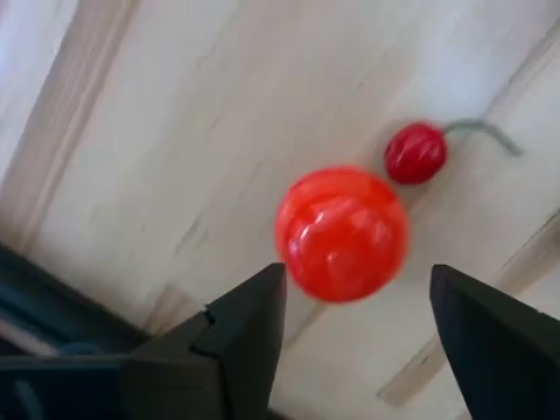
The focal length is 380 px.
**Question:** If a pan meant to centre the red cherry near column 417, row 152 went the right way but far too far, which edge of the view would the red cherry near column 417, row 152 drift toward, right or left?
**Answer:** Left

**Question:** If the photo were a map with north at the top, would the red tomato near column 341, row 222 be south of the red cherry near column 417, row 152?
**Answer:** Yes

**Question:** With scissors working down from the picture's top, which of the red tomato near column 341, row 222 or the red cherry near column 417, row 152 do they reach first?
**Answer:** The red cherry

